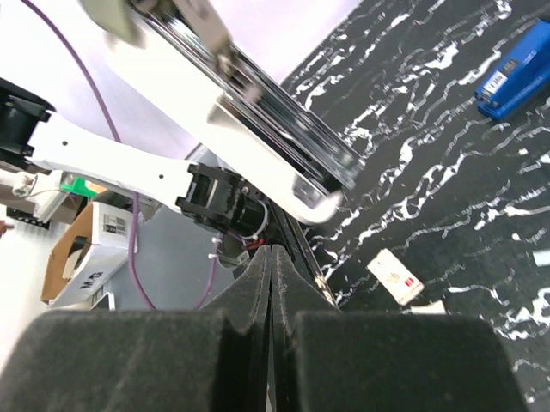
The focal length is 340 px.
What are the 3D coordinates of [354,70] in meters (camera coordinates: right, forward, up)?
(0.127, 0.538, 0.223)

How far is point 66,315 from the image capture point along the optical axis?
3.4cm

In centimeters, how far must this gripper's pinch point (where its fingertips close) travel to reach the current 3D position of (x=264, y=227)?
36.7

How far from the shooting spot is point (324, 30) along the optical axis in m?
0.628

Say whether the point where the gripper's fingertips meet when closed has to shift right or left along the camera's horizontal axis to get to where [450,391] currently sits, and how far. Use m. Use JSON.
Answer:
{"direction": "right", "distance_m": 0.017}

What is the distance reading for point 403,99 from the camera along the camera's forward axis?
1.497 feet

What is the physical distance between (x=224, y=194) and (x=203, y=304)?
0.739 ft

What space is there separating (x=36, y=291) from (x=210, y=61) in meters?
2.642

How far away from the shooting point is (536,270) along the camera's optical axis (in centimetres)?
29.6

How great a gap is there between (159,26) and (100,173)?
14.41 inches

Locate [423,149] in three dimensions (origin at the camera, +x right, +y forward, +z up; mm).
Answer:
(181, 410, 73)

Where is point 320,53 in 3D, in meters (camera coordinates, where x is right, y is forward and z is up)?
(0.081, 0.610, 0.284)

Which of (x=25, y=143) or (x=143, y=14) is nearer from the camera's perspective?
(x=143, y=14)

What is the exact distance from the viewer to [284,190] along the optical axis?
130mm

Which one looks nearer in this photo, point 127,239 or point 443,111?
point 443,111

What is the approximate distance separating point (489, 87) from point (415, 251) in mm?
188

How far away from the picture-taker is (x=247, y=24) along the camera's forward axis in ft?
2.016

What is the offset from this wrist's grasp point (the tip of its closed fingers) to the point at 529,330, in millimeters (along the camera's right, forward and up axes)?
(219, 136, -84)

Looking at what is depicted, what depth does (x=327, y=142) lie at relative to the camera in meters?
0.126

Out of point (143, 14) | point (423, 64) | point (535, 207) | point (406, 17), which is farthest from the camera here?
point (406, 17)

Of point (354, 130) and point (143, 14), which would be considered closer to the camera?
point (143, 14)

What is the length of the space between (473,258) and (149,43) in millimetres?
344

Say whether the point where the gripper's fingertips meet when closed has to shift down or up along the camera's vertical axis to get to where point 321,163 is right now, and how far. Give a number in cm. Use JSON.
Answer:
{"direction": "up", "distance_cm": 3.7}

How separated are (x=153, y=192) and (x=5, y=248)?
240.2 cm

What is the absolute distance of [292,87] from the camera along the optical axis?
627mm

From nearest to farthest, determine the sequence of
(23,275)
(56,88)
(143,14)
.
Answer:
(143,14) → (56,88) → (23,275)

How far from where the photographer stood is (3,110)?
383mm
